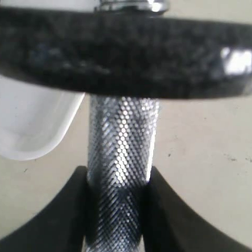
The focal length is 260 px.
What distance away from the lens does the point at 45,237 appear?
66 millimetres

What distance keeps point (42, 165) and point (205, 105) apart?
0.13m

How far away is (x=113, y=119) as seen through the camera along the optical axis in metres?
0.09

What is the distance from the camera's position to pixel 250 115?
209mm

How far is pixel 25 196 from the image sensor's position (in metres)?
0.19

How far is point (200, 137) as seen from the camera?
0.671 feet

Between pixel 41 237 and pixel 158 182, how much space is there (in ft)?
0.15

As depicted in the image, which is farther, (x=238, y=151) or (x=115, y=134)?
(x=238, y=151)

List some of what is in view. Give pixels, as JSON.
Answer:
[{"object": "black disc", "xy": [124, 49]}]

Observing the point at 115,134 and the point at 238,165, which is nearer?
the point at 115,134

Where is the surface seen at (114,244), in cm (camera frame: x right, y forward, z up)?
(-0.4, 9.8, -4.4)

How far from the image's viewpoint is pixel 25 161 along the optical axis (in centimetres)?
19.1

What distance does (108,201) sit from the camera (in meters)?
0.09

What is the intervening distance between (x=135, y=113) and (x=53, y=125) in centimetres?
12.2

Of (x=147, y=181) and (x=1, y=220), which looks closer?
(x=147, y=181)

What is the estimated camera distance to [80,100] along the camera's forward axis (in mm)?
196

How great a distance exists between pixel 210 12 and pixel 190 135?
0.332 feet

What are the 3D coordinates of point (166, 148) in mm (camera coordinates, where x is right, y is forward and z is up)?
(31, 201, -17)
